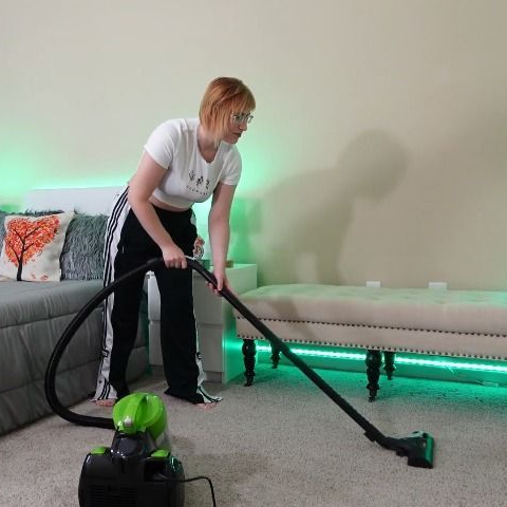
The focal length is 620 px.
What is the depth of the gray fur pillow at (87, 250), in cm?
303.1
